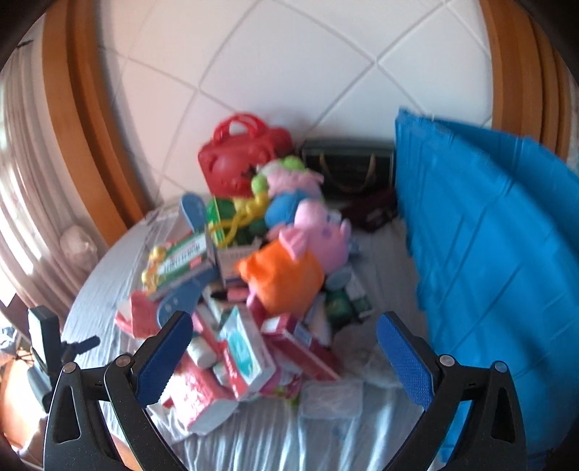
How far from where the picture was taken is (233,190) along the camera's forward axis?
2.096 feet

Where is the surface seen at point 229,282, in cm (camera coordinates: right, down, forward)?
(-8.8, 5.5, 33.7)

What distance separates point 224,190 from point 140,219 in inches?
21.95

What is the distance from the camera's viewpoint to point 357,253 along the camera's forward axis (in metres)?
0.476

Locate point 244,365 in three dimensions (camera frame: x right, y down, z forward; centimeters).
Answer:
(-4.5, 13.0, 21.8)

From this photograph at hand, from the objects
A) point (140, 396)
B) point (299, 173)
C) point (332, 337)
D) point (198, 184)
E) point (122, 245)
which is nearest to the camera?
point (140, 396)

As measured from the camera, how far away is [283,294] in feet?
0.928

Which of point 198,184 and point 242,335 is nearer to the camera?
point 242,335

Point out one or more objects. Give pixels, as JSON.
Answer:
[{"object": "blue bin", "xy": [481, 261]}]

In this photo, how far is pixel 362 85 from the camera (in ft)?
1.711

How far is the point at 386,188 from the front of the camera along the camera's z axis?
53.1 centimetres

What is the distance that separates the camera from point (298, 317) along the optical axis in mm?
304

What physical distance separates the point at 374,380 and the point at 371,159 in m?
0.519

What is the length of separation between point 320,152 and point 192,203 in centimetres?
37.3

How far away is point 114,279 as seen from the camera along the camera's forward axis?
1.828 ft

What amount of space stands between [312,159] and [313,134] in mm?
145

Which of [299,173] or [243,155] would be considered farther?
[243,155]

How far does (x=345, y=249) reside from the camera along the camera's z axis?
1.106 feet
